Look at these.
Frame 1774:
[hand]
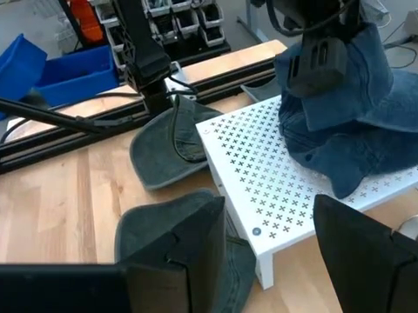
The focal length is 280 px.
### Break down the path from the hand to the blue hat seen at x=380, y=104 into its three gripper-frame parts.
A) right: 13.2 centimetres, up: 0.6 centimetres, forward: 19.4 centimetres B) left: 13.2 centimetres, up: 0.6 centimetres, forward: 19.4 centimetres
A) right: 13.2 centimetres, up: 0.6 centimetres, forward: 19.4 centimetres

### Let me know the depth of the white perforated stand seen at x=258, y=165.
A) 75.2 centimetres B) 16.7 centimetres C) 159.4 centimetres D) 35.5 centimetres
D) 35.5 centimetres

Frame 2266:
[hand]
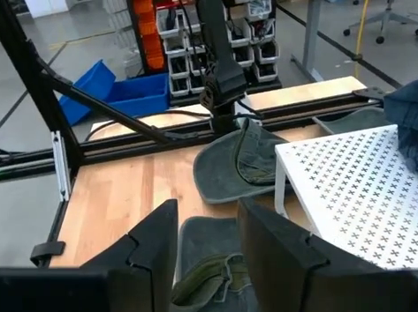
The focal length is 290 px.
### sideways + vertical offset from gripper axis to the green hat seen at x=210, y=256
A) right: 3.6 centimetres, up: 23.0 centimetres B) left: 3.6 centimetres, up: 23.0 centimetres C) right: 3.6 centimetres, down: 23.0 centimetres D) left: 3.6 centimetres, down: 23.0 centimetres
C) right: 3.6 centimetres, down: 23.0 centimetres

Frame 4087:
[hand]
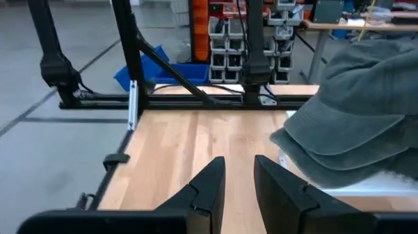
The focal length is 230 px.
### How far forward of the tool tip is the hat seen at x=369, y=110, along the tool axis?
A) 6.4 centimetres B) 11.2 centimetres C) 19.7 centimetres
C) 19.7 centimetres

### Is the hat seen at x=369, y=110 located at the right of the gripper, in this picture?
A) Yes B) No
A) Yes

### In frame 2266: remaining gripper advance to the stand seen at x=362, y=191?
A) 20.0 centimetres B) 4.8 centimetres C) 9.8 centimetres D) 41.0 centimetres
A) 20.0 centimetres

